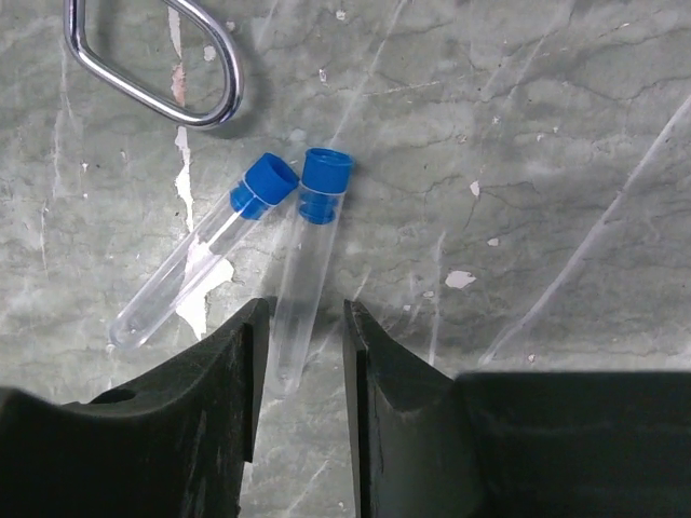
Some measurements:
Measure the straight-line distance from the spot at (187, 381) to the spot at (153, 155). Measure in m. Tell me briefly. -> Straight line: 0.079 meters.
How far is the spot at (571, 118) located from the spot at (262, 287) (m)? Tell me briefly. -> approx 0.101 meters
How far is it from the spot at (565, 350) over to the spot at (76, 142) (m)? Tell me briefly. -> Looks like 0.165 meters.
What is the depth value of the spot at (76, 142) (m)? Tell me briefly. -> 0.134 meters or so.
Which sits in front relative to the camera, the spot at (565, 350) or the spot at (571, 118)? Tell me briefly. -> That's the spot at (571, 118).
